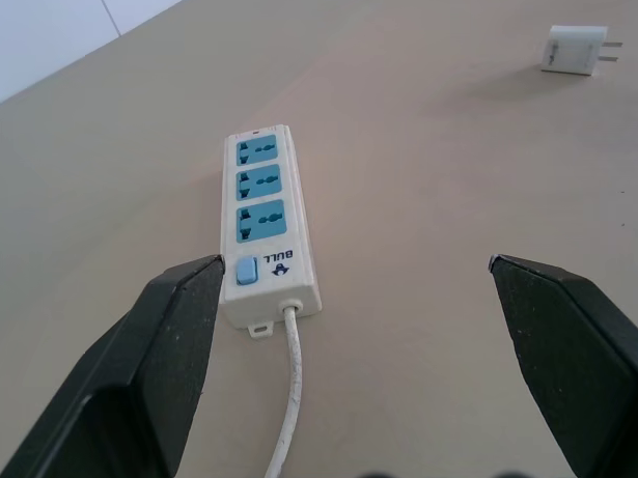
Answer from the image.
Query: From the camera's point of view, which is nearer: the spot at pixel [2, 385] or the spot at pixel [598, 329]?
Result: That would be the spot at pixel [598, 329].
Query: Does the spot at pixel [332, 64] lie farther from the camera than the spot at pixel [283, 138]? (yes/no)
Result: yes
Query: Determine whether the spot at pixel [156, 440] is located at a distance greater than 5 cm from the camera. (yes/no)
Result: yes
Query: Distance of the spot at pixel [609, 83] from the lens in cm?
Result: About 37.4 cm.
